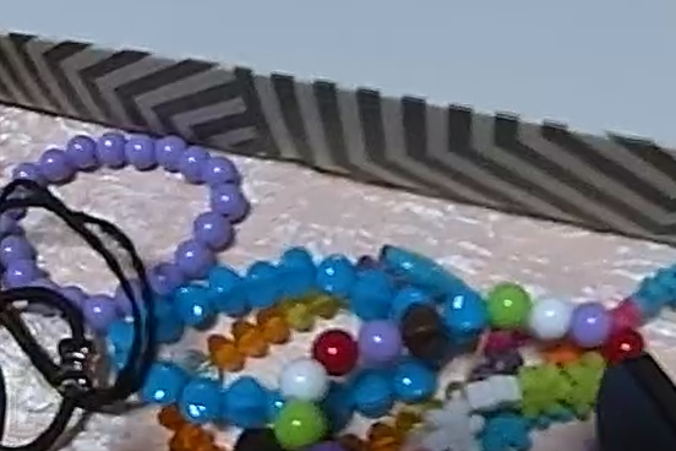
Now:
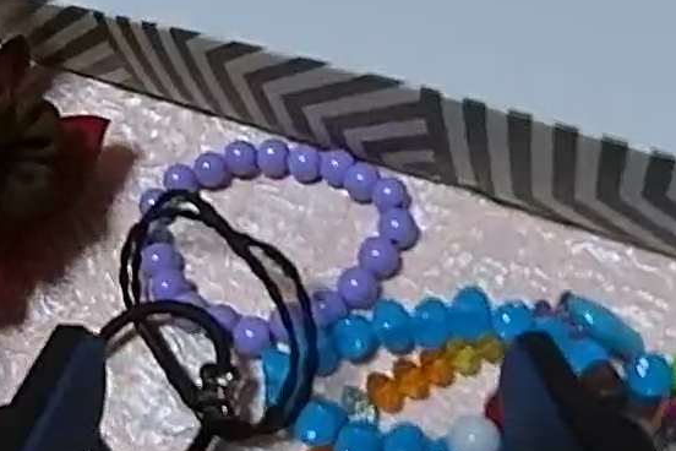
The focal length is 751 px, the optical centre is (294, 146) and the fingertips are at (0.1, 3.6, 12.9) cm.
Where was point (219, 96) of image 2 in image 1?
[59, 95]
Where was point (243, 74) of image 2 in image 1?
[77, 71]
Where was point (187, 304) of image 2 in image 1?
[41, 289]
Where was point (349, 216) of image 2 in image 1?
[185, 197]
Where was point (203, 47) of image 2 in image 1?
[40, 48]
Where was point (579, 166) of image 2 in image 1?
[386, 126]
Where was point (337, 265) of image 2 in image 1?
[174, 241]
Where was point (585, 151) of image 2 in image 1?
[388, 111]
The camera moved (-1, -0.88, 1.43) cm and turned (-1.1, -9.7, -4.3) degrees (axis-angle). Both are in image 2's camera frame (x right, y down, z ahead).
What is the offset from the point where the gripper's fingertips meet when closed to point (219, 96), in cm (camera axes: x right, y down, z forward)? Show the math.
In image 1: (59, 95)
Lens distortion: small
Corrected for the turn = (59, 95) rotated by (1.1, 9.7, 4.3) degrees = (197, 70)
Parallax in y = 70 − 96 = -26 px
Pixels from centre = 70 − 146 = -76 px
Depth = (focal length × move down − pixels from centre × move ahead) ÷ parallax = (751 × (-0.88) − (-76) × 1.43) ÷ (-26) = (-660.88 − (-108.68)) ÷ (-26) = -552.2 ÷ (-26) = 21.2 cm
Right of the camera = (x − centre x) × depth ÷ focal length = (219 − 294) × 21.2 ÷ 751 = -2.1 cm
Down from the camera = (y − centre y) × depth ÷ focal length = (96 − 146) × 21.2 ÷ 751 = -1.4 cm
From the fingertips = (right, down, depth) − fingertips = (-2.1, -1.4, 21.2) − (0.1, 3.6, 12.9) = (-2.2, -5.0, 8.3) cm
Between the fingers? no
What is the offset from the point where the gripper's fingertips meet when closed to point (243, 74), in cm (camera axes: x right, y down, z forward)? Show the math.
In image 1: (77, 71)
Lens distortion: too large to triangulate
Depth ≈ 19.0 cm
Right of the camera = (x − centre x) × depth ÷ focal length = (243 − 294) × 19.0 ÷ 751 = -1.3 cm
Down from the camera = (y − centre y) × depth ÷ focal length = (74 − 146) × 19.0 ÷ 751 = -1.8 cm
From the fingertips = (right, down, depth) − fingertips = (-1.3, -1.8, 19.0) − (0.1, 3.6, 12.9) = (-1.4, -5.4, 6.1) cm
Between the fingers? no
